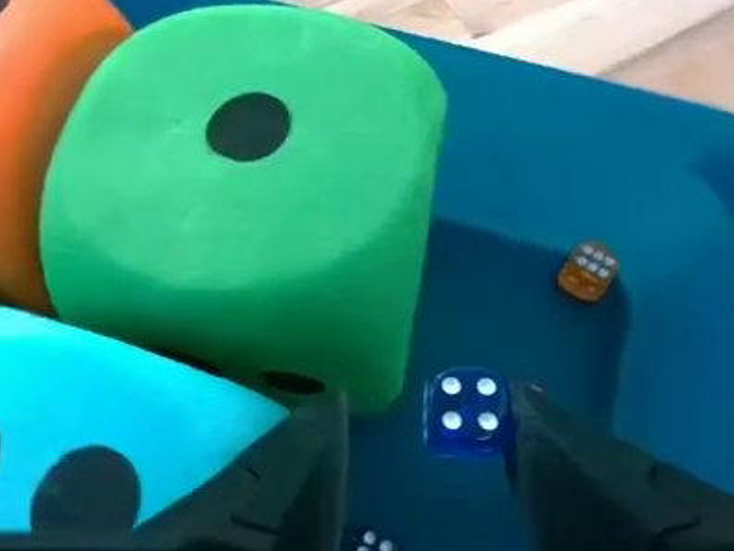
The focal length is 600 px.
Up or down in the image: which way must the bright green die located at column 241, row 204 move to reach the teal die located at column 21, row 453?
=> down
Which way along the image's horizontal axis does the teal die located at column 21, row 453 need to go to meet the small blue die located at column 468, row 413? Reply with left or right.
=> right
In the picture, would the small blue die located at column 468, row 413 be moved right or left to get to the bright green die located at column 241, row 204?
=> left
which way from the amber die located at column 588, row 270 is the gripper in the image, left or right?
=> left
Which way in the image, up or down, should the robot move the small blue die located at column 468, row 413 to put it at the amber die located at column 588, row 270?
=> up
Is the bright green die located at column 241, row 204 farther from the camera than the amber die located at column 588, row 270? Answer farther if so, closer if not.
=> closer
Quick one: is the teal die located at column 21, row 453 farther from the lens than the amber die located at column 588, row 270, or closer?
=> closer
